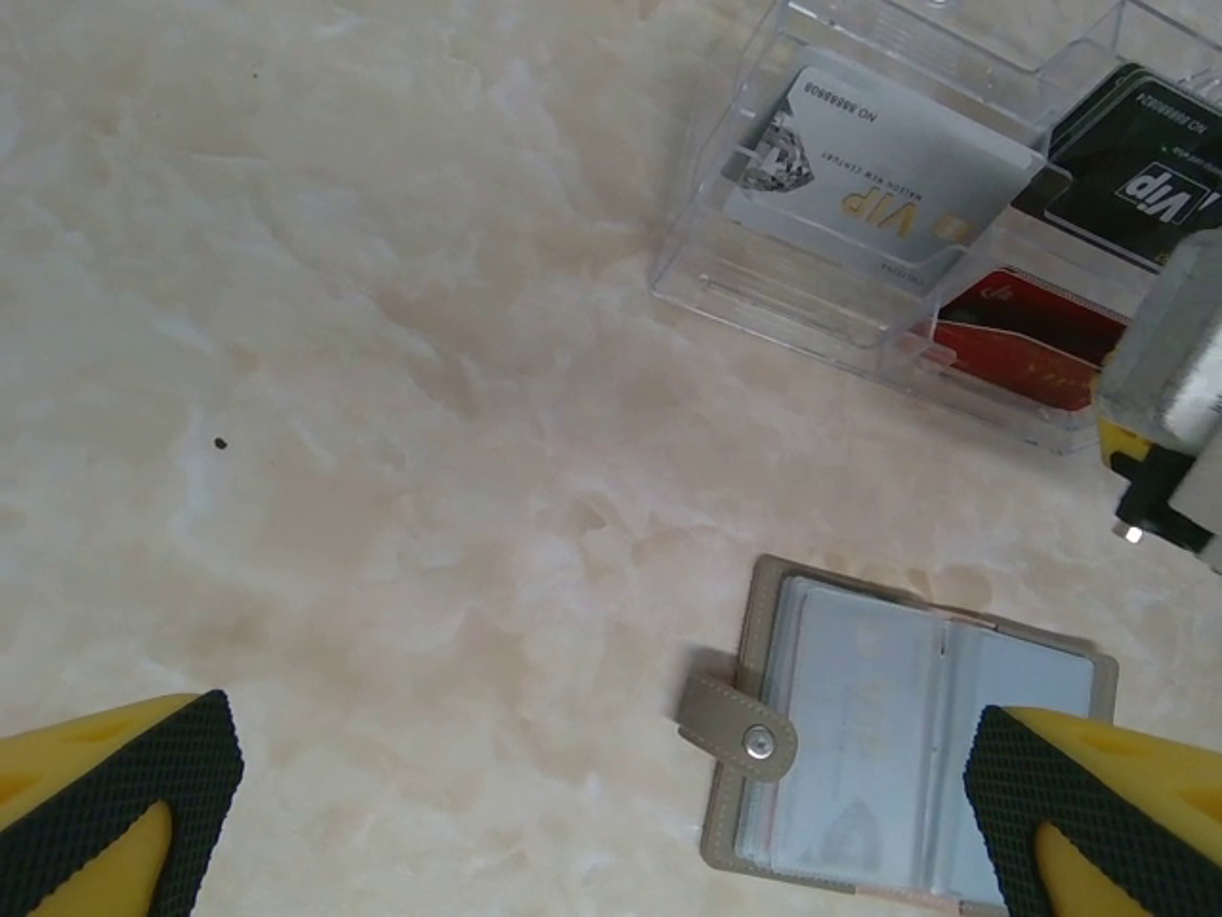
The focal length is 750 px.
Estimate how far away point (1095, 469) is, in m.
0.322
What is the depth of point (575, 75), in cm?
28.3
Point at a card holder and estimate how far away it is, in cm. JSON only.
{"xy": [728, 721], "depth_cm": 23.8}
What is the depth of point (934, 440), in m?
0.301
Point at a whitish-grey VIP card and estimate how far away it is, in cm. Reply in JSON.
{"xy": [867, 176], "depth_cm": 24.7}
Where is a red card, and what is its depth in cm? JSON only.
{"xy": [1024, 335], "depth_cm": 28.1}
